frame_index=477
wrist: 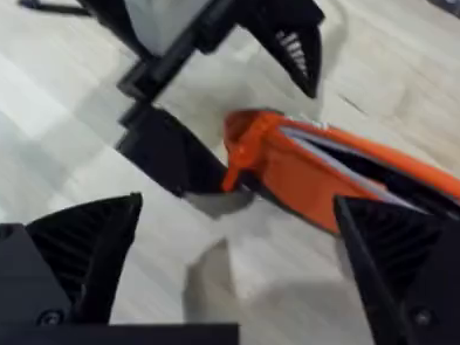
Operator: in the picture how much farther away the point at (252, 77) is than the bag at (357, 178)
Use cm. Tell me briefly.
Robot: Estimated 12.4 centimetres.
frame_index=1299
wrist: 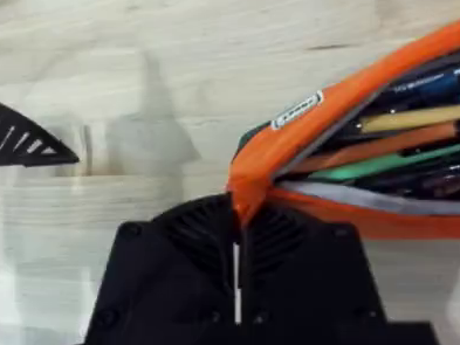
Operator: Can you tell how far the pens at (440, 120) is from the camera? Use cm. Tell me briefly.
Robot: About 24.4 centimetres from the camera.
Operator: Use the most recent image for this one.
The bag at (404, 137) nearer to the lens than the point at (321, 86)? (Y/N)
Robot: Y
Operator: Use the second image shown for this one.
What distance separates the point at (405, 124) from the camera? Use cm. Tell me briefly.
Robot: 24.5 centimetres, roughly.
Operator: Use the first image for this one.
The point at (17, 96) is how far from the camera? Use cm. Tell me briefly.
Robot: Around 45.7 centimetres.
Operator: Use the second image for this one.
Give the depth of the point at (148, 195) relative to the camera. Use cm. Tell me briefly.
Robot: The depth is 36.0 centimetres.
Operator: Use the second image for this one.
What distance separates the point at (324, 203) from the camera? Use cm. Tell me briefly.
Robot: The depth is 21.9 centimetres.
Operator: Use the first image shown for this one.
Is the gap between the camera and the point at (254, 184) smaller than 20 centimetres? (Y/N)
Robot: N
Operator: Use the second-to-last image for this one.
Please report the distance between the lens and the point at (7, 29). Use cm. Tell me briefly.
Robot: It's roughly 47.7 centimetres from the lens.
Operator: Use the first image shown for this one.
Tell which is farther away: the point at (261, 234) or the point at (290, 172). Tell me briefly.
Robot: It's the point at (261, 234).
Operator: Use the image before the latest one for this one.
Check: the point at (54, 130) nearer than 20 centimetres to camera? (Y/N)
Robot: N
